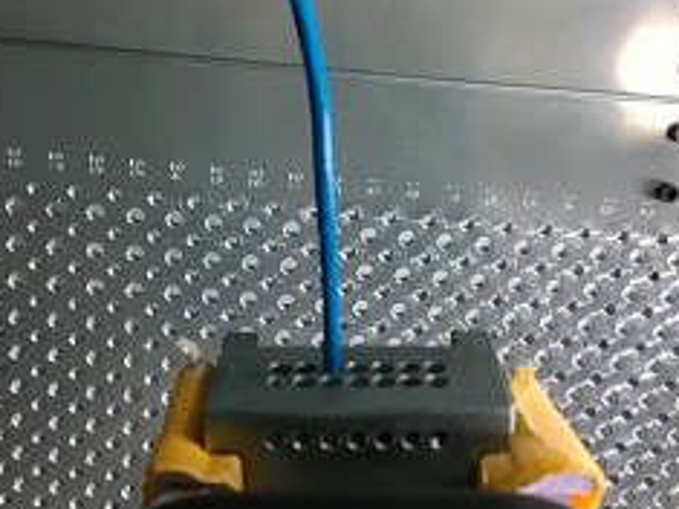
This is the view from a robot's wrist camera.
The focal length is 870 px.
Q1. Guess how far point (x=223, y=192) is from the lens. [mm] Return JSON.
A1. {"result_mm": 442}

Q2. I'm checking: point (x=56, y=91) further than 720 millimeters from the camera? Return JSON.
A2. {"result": false}

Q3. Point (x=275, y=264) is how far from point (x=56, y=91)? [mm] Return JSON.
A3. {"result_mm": 137}

